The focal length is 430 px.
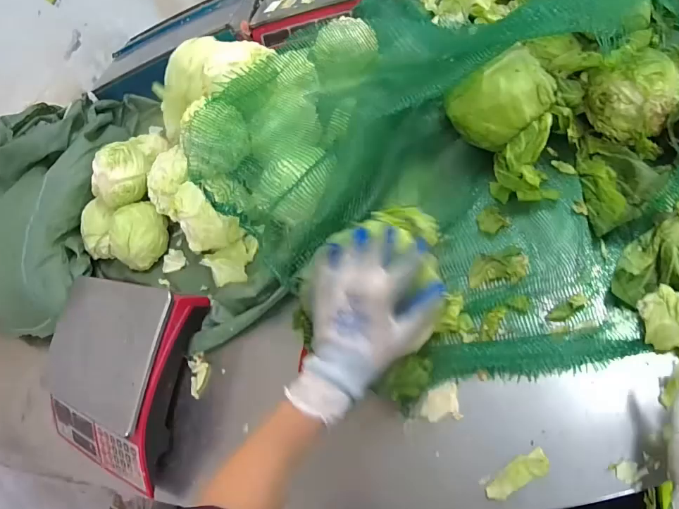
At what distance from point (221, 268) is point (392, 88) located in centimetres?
37.1

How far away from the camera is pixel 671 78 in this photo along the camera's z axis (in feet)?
1.444

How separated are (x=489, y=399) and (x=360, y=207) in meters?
0.308

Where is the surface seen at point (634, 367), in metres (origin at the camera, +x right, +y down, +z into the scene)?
(0.347, 0.142, 0.419)

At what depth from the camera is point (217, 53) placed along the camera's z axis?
0.685 m

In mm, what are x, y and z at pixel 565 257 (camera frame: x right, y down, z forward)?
(297, 6, 517)

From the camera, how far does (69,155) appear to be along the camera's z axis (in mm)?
842

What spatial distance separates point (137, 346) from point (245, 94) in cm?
42.3

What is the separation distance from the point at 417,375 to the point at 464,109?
1.182ft

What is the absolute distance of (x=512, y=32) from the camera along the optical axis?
0.473m

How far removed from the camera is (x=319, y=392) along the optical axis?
368mm

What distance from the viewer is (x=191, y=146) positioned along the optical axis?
1.951 feet

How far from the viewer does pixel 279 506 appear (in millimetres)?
349

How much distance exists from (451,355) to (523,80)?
379mm

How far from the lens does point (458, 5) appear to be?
0.845 meters

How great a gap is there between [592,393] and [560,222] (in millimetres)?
243

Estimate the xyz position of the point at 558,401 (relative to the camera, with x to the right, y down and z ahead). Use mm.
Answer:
(249, 177, 440)

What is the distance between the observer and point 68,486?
1264 mm
